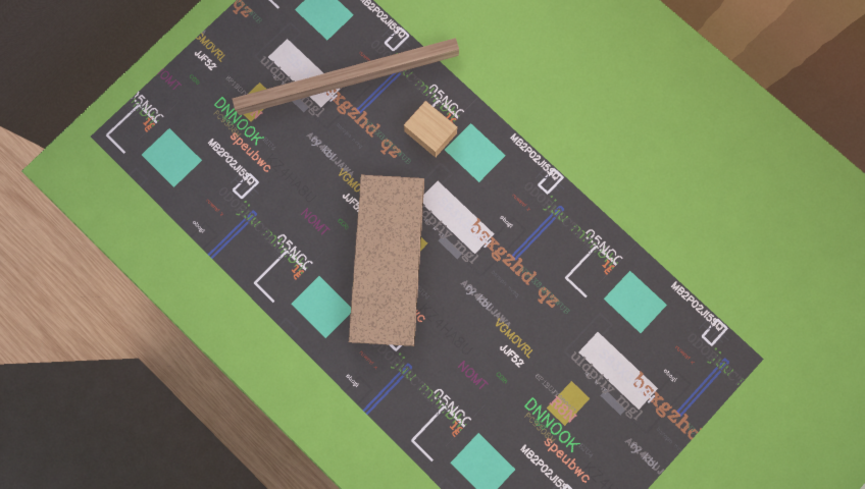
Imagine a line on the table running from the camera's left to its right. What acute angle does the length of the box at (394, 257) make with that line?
87°
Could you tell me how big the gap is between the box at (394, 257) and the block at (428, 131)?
3.2 centimeters
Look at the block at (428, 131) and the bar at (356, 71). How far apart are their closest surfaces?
4.8 centimeters
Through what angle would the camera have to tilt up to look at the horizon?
82°
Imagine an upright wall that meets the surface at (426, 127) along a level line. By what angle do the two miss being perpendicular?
0°
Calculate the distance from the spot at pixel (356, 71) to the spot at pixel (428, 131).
10.4 centimeters
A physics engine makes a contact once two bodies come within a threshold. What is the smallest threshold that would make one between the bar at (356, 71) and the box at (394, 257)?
10.8 centimeters
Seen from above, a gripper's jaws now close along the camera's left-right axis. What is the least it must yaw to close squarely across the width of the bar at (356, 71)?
75°
